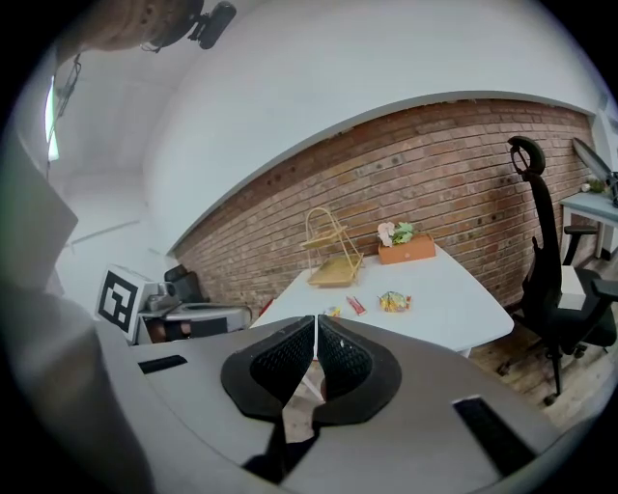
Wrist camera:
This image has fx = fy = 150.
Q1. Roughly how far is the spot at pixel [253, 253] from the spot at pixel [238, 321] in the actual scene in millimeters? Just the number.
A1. 1044

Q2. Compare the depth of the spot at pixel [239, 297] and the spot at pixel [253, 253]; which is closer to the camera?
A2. spot at pixel [253, 253]

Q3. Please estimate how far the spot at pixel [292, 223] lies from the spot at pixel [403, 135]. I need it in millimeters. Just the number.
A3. 789

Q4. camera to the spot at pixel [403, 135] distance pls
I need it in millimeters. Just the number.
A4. 556

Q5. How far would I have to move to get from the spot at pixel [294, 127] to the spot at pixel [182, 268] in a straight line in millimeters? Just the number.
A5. 2210

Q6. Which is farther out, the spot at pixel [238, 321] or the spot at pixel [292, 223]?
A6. spot at pixel [292, 223]

